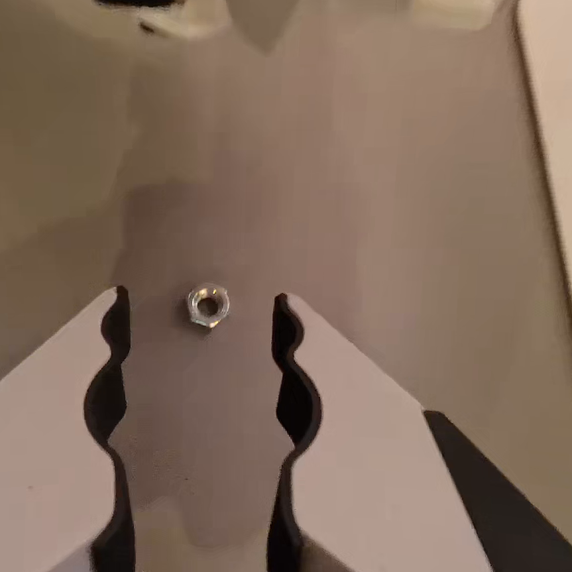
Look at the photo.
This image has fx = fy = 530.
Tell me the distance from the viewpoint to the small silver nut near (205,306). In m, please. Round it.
Around 0.22 m.
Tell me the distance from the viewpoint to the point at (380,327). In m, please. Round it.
Around 0.23 m.
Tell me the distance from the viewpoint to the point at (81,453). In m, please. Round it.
Around 0.08 m.
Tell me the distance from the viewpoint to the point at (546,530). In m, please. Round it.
Around 0.08 m.
